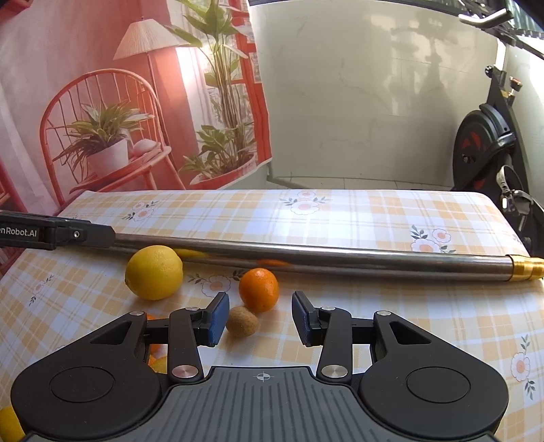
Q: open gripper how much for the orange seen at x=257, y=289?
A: 3.5 cm
